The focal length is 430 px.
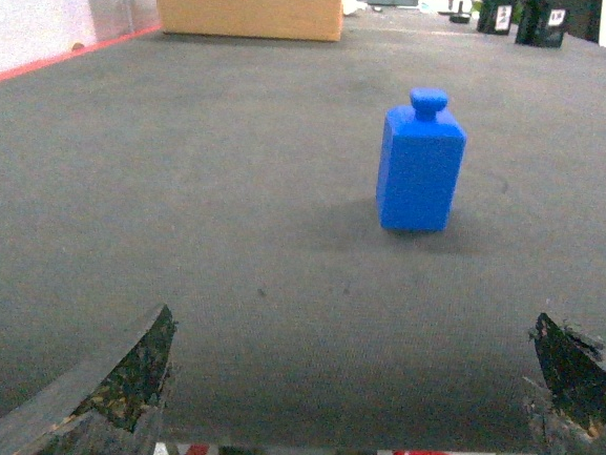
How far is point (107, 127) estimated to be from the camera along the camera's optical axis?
47.3 cm

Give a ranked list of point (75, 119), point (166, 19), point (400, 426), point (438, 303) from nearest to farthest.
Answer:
point (400, 426)
point (438, 303)
point (75, 119)
point (166, 19)

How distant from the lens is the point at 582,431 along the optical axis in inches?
3.05

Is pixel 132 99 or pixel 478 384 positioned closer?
pixel 478 384

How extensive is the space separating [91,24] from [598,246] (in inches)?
41.49

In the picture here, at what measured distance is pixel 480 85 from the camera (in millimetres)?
700

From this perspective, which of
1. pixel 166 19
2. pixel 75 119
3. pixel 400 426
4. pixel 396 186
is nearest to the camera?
pixel 400 426

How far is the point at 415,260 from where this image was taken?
26.6 centimetres

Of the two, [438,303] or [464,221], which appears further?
[464,221]

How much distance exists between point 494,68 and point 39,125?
0.794m

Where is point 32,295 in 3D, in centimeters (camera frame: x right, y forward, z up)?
(-14.9, 23.9, -3.8)

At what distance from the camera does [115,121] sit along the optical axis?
19.38 inches

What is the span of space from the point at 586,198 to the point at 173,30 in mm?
1064

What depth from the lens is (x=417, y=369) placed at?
20.5 centimetres

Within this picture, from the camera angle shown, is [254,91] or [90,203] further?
[254,91]

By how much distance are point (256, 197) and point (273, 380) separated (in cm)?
16.6

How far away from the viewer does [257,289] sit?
0.242m

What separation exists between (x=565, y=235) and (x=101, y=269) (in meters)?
0.306

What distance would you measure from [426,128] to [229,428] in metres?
0.199

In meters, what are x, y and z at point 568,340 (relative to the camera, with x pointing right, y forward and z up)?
(0.054, 0.084, -0.023)

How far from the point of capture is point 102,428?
0.072m

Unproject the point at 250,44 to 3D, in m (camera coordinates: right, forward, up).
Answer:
(-0.122, 0.997, 0.426)

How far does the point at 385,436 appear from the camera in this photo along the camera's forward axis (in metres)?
0.193
